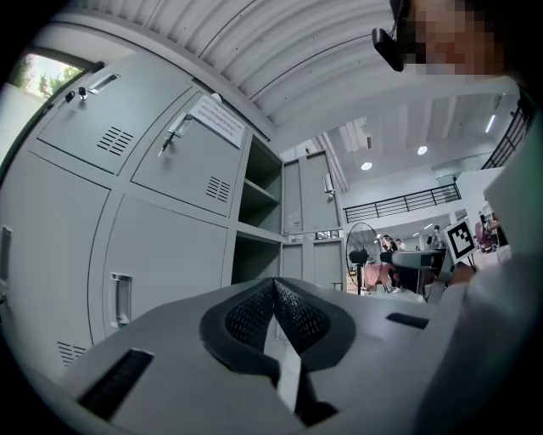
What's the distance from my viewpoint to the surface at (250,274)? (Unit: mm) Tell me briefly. The surface at (250,274) sits about 666 millimeters away.
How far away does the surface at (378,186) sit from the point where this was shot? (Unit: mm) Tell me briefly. 4835 millimeters.
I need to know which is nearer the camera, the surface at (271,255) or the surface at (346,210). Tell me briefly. The surface at (271,255) is closer.
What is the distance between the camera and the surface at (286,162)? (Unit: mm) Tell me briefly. Looks like 692 millimeters.
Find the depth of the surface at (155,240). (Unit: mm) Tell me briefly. It's roughly 206 millimeters from the lens.
